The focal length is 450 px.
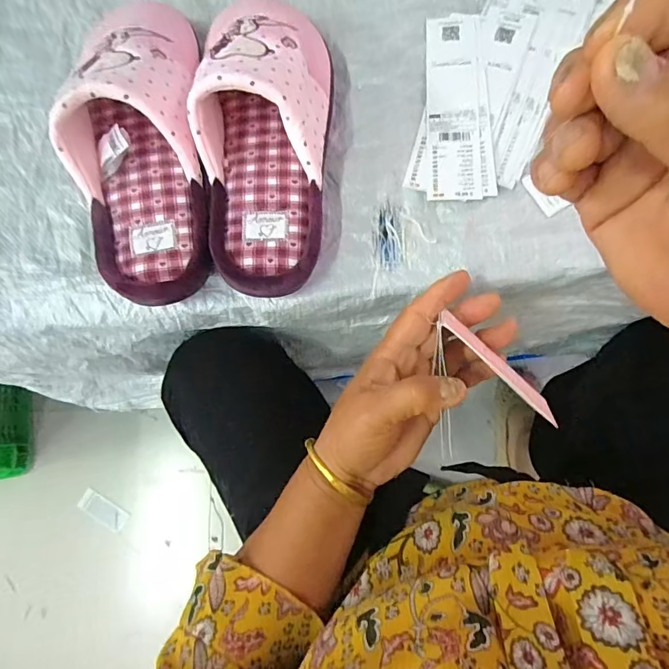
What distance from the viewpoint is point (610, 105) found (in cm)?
14.0

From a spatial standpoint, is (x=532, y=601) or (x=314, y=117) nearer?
(x=532, y=601)

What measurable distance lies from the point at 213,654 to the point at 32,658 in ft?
2.544

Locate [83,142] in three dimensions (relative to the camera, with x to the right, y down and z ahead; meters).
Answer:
(-0.189, -0.145, 0.343)

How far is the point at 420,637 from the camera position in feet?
0.732

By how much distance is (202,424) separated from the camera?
1.402 ft

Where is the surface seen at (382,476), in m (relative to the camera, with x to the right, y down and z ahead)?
(0.035, 0.101, 0.324)

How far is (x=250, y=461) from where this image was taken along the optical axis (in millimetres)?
438

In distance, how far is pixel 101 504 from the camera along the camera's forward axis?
84.4cm

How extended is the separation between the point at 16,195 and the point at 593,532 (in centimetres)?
50.5

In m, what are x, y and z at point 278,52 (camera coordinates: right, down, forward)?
(-0.041, -0.209, 0.331)

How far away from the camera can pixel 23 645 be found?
0.802 meters

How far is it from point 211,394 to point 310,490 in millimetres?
162

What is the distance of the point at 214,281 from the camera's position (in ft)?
1.189

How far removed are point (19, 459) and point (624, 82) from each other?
1.018 metres

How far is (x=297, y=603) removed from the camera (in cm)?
30.2

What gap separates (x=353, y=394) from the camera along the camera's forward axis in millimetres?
307

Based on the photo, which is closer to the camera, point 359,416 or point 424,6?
point 359,416

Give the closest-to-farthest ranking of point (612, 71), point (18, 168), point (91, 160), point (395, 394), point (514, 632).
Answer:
1. point (612, 71)
2. point (514, 632)
3. point (395, 394)
4. point (91, 160)
5. point (18, 168)

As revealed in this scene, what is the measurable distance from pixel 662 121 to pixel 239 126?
0.311m

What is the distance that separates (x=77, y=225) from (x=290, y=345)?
0.238 m

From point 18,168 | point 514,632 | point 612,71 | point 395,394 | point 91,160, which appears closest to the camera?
point 612,71

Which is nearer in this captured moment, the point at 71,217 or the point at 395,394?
the point at 395,394
